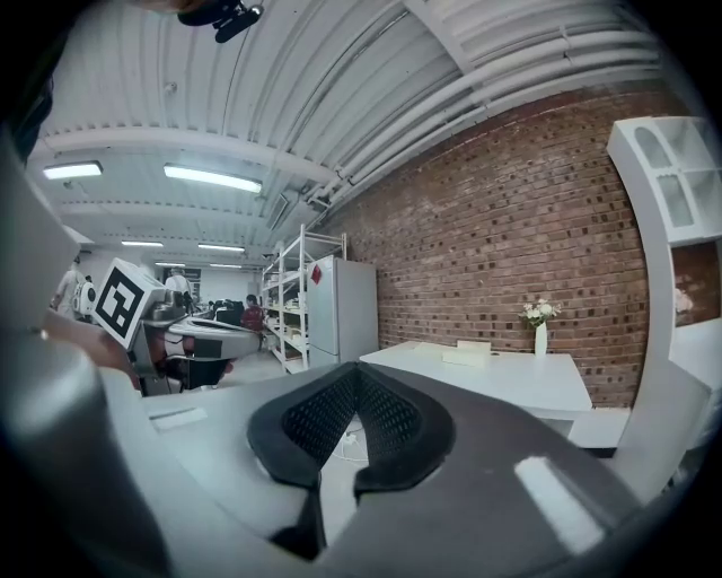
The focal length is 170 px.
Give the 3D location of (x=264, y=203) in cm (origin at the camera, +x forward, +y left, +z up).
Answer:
(274.2, 175.3, 148.1)

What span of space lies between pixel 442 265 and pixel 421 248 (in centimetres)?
25.6

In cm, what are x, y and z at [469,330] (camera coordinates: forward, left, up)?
(109.7, -80.2, -33.6)

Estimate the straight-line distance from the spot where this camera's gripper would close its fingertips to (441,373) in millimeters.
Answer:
894

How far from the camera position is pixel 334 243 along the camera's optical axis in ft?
7.086

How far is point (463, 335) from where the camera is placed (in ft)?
3.715

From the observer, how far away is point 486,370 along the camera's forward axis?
70.2 cm

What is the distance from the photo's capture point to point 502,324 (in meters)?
0.927

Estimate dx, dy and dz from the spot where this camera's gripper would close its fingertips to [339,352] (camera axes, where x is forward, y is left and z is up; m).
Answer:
(1.265, 0.167, -0.525)

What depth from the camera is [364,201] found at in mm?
2047

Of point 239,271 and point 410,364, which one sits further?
point 239,271

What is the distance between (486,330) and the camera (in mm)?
1003

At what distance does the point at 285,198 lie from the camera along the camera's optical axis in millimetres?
2267

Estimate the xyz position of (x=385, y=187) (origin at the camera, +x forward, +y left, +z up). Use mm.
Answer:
(1782, -290, 1094)

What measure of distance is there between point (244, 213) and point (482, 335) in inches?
163.58

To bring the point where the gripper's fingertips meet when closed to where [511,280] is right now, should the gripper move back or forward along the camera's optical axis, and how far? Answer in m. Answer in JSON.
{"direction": "forward", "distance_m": 0.789}

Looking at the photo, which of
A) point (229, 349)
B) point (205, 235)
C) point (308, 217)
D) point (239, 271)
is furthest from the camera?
point (239, 271)

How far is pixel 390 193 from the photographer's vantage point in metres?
1.718

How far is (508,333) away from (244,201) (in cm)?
393.9

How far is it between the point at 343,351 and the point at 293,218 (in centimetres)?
241.0

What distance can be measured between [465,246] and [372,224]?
1.091m

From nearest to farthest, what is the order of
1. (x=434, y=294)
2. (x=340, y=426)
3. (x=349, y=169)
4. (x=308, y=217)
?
(x=340, y=426) → (x=434, y=294) → (x=349, y=169) → (x=308, y=217)

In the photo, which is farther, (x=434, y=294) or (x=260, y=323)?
(x=260, y=323)

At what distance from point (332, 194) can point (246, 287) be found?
387.6 centimetres

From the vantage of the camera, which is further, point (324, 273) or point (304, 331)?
point (304, 331)

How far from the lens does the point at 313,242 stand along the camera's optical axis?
2.051 meters

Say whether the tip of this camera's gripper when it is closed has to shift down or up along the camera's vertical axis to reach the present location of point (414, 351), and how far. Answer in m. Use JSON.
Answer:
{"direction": "down", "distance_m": 0.440}
